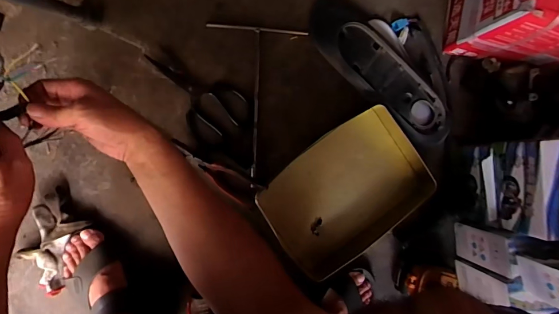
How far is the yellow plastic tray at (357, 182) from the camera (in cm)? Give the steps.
Opposite edges: (281, 247), (411, 143)
Physical size ≈ 31.7 cm
Size in the image = √((411 − 281)² + (247 − 143)²) = 166 px
Focal length ≈ 340 px
Distance from the camera = focal length × physical size / size in the image = 340 × 31.7 / 166 = 64.9 cm
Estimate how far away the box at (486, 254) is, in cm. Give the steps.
Opposite edges: (455, 223), (518, 275)
Physical size ≈ 15.6 cm
Size in the image = √((518 − 455)² + (275 − 223)²) = 82 px
Distance from the camera = focal length × physical size / size in the image = 340 × 15.6 / 82 = 64.7 cm
